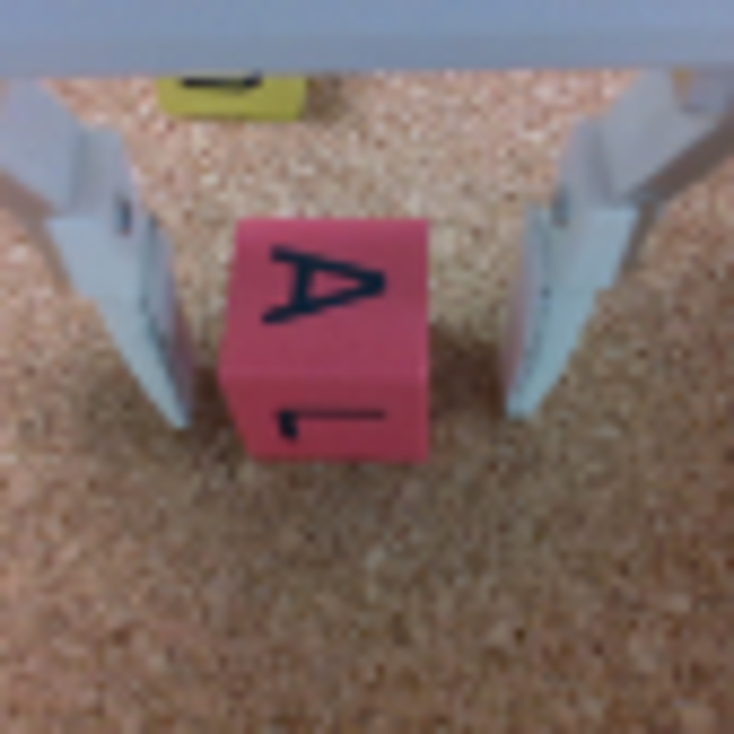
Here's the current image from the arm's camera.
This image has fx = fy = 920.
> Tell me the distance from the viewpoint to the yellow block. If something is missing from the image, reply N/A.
about 220 millimeters
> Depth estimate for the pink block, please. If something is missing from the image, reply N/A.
about 160 millimeters
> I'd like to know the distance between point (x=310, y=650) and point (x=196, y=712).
about 21 millimeters
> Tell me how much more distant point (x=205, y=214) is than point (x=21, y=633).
about 49 millimeters
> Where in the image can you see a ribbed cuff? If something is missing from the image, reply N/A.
N/A
